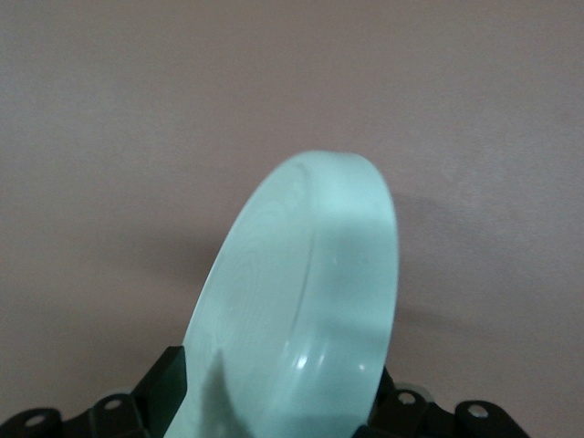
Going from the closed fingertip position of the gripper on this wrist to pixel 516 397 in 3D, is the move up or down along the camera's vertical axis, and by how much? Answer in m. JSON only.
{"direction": "down", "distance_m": 0.049}

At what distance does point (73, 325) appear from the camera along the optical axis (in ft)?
0.947

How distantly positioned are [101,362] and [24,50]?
0.268 meters

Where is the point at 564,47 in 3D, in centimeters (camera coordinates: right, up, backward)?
(16.6, 10.8, -21.7)

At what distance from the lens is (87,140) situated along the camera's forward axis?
28.4 centimetres

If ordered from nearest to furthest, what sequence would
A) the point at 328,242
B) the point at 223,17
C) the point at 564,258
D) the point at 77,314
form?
1. the point at 328,242
2. the point at 564,258
3. the point at 223,17
4. the point at 77,314

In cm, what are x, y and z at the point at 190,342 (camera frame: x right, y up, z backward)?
(-6.0, -6.8, -20.1)

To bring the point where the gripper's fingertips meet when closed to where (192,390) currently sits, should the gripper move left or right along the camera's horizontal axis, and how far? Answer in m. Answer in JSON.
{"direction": "left", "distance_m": 0.041}

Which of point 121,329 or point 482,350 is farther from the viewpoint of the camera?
point 121,329

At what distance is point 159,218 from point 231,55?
0.134m

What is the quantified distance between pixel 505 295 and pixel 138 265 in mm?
263

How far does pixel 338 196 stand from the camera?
0.377 ft

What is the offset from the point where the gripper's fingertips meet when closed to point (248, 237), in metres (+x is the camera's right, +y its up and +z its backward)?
(-0.015, 0.054, -0.032)

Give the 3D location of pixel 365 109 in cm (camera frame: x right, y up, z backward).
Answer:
(4.8, 7.7, -24.0)

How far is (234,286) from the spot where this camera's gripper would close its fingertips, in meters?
0.045

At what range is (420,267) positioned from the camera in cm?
23.3

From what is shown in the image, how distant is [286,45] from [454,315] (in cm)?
21.8

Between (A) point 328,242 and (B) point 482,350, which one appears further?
(B) point 482,350

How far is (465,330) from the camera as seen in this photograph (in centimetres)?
22.9

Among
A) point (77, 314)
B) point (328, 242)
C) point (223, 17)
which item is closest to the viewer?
point (328, 242)

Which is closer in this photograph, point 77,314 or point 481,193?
point 481,193

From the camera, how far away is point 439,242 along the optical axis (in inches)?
9.10

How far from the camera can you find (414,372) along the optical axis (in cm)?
23.5

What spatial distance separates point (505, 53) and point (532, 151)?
65 millimetres

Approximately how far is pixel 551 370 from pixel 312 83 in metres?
0.243

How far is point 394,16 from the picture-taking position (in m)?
0.236

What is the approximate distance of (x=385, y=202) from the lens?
11.6 cm
